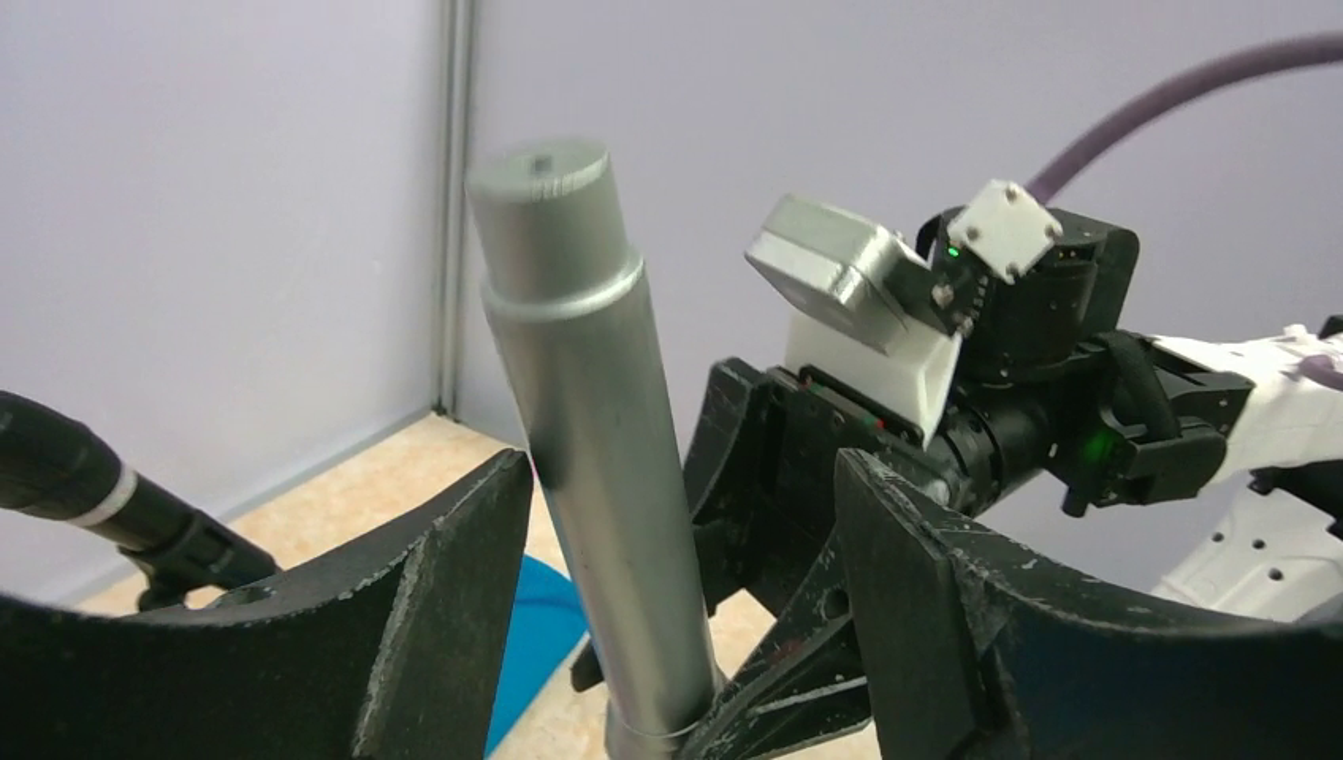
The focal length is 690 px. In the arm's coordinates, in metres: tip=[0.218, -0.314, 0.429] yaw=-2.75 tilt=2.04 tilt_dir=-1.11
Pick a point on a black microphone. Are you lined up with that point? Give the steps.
Black microphone: pixel (67, 482)
Spot straight below the gripper: (673, 524)
Gap right in the image ≈ -0.265 m
Gap up in the image ≈ 0.134 m
Image right, in the arm's axes = (cos(yaw), sin(yaw)) = (cos(-2.75), sin(-2.75)) = (-0.924, -0.382)
Image up, in the arm's axes = (-sin(yaw), cos(yaw)) = (0.382, -0.924)
Move = gap right × image right + gap up × image up = -0.265 × (-0.924, -0.382) + 0.134 × (0.382, -0.924) = (0.296, -0.023) m
Target = tip + move = (0.218, -0.314) + (0.296, -0.023) = (0.514, -0.337) m
Distance to move = √(0.296² + (-0.023)²) = 0.297 m
Lined up (within 0.02 m)? 0.297 ≥ 0.02, so no
